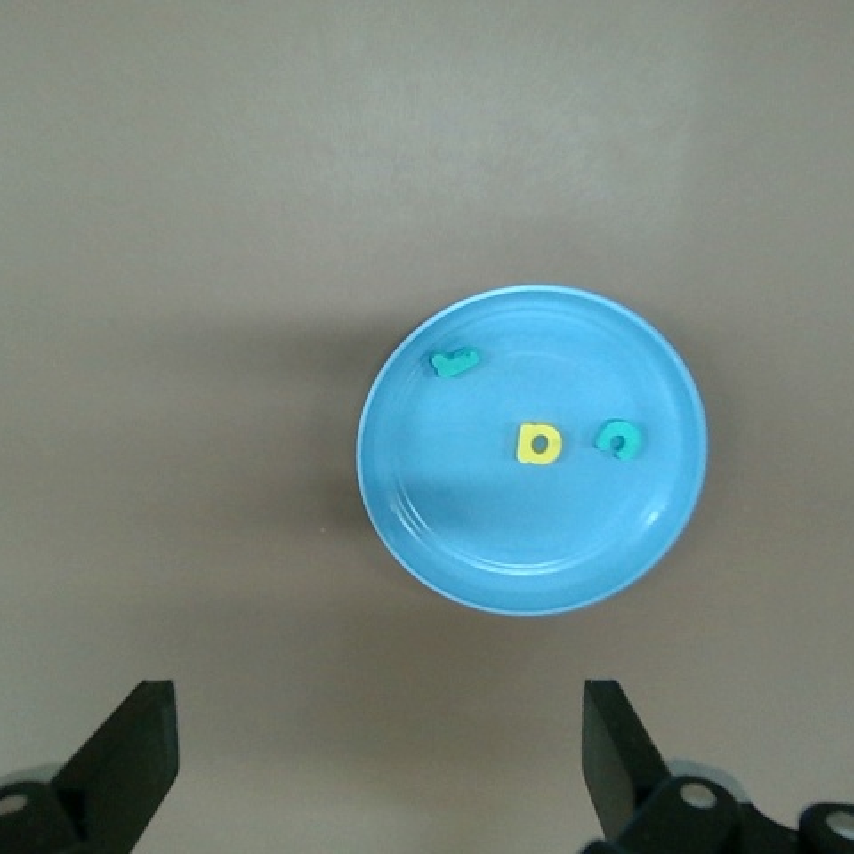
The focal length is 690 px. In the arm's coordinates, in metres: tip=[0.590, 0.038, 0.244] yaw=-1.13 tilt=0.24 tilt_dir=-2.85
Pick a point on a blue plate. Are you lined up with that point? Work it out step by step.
Blue plate: pixel (527, 532)
Spot straight below the gripper: (421, 407)
Gap right in the image ≈ 0.062 m
Gap up in the image ≈ -0.079 m
Image right, in the arm's axes = (cos(yaw), sin(yaw)) = (cos(-1.13), sin(-1.13)) = (0.427, -0.904)
Image up, in the arm's axes = (-sin(yaw), cos(yaw)) = (0.904, 0.427)
Move = gap right · image right + gap up · image up = 0.062 · (0.427, -0.904) + (-0.079) · (0.904, 0.427) = (-0.045, -0.090) m
Target = tip + move = (0.590, 0.038) + (-0.045, -0.090) = (0.545, -0.052) m
Length of the move = √((-0.045)² + (-0.090)²) = 0.101 m
Lined up (within 0.02 m)? 0.101 ≥ 0.02, so no
